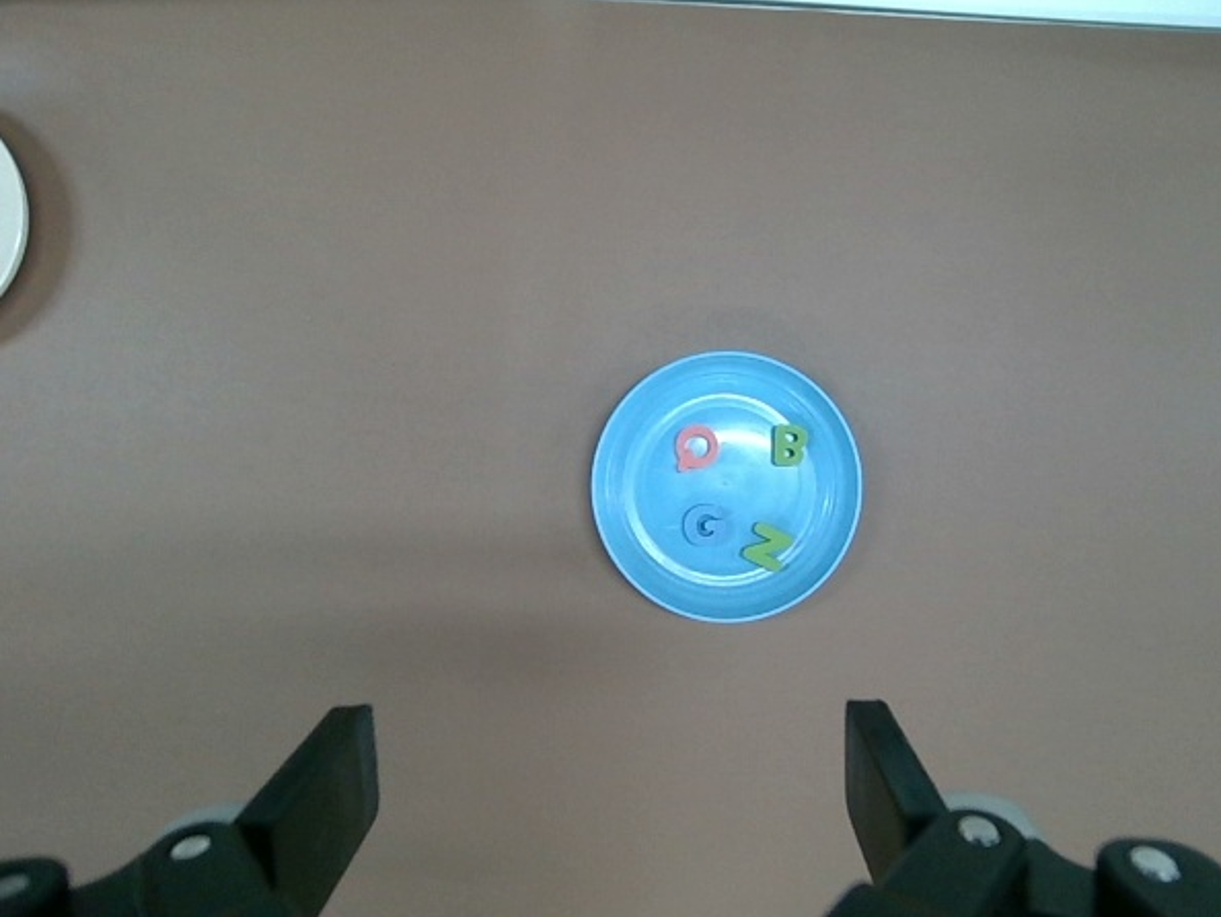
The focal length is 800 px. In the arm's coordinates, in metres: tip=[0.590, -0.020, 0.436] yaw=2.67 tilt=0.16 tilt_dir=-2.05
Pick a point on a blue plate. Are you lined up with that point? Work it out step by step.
Blue plate: at (728, 475)
Spot straight below the gripper: (644, 530)
Error right in the picture: about 0.065 m
Error up in the picture: about 0.040 m
Picture right, in the arm's axes = (cos(yaw), sin(yaw)) = (cos(2.67), sin(2.67)) = (-0.891, 0.454)
Picture up, in the arm's axes = (-sin(yaw), cos(yaw)) = (-0.454, -0.891)
Move = error right * picture right + error up * picture up = 0.065 * (-0.891, 0.454) + 0.040 * (-0.454, -0.891) = (-0.076, -0.006) m
New position = tip + move = (0.590, -0.020) + (-0.076, -0.006) = (0.514, -0.026) m
Length of the move = sqrt((-0.076)^2 + (-0.006)^2) = 0.076 m
Lined up (within 0.02 m)? 0.076 >= 0.02, so no
